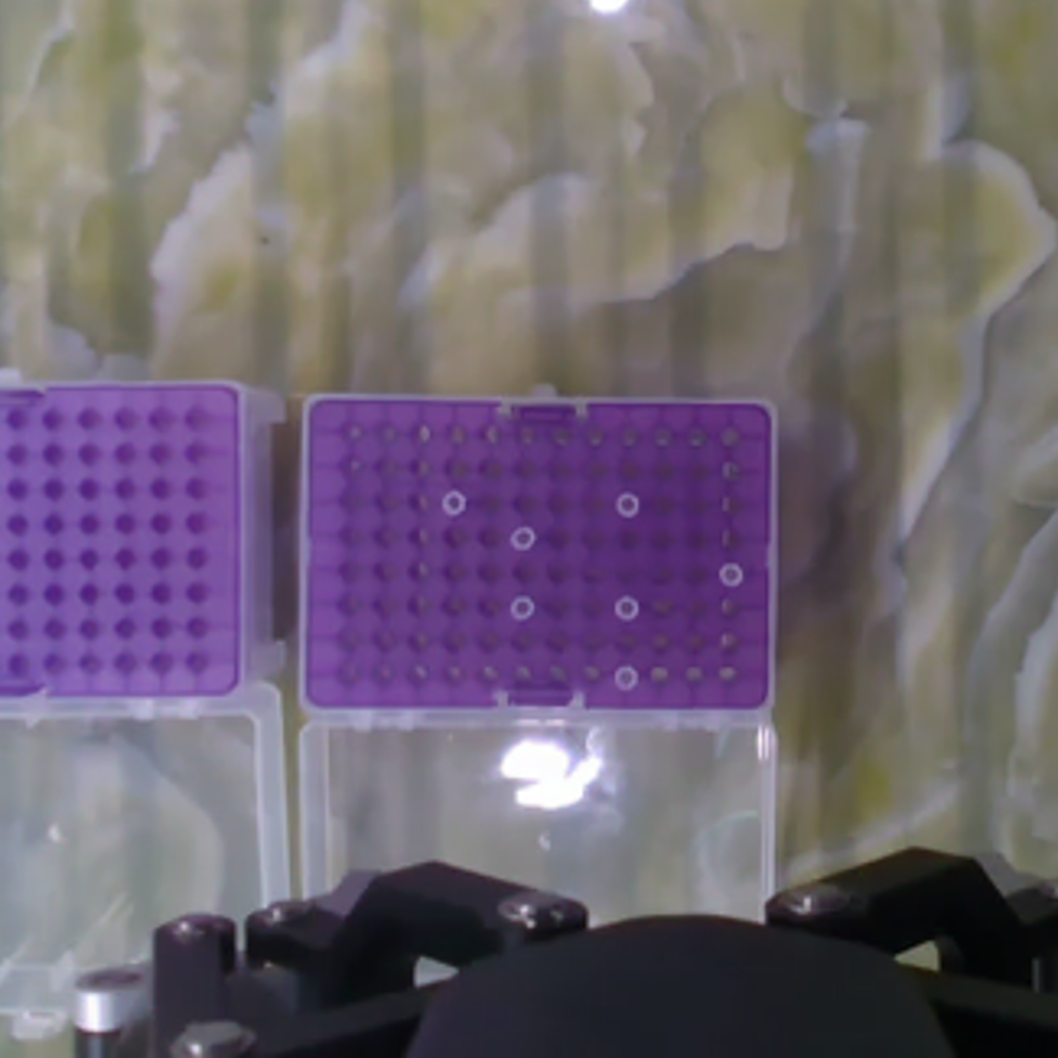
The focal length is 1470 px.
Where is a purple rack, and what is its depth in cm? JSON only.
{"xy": [538, 535], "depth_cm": 37.5}
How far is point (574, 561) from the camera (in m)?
0.38
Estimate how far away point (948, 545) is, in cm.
42.3
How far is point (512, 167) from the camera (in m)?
0.42
